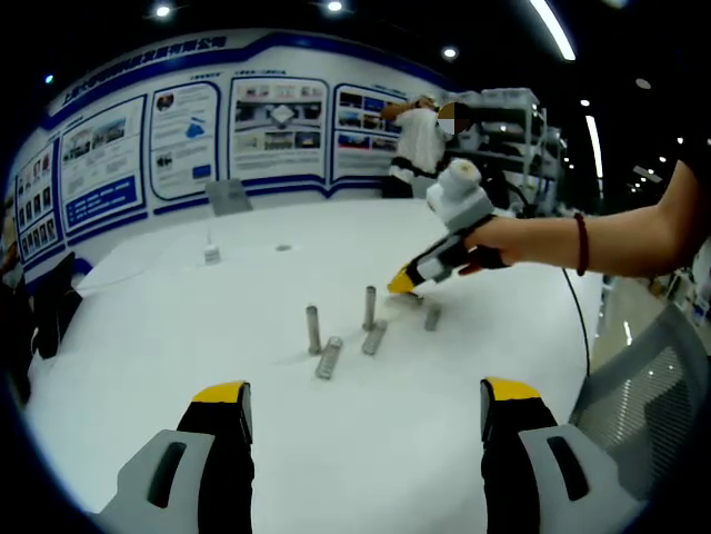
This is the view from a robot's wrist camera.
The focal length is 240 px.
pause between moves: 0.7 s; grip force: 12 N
Need depth of the table seen at (333, 245) from the camera. (Unit: mm) Reply in plain English.
=> 568 mm or so.
By what amount is pixel (212, 130) deeper than the pins seen at (313, 329) (mm)? Reply in plain English.
=> Depth difference is 1226 mm.
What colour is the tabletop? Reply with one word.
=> White
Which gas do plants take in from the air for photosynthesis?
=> Carbon dioxide
Depth-wise, pixel (483, 347) or pixel (380, 130): which comes first? Reply in plain English.
=> Pixel (483, 347), I think.
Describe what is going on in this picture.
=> A large table has a few metal rods and springs on it, and an arm reaches in from the right holding a gripper device with a yellow tip. Two gripper fingers show at the bottom of the view. Behind the table are a wall of display panels and a person standing near some shelves.
How far away from the viewer does pixel (516, 180) sit (mm)? Reply in plain English.
=> Depth: 2770 mm.
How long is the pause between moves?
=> 0.7 s
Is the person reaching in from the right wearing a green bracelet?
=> No, the bracelet on that wrist is dark red.
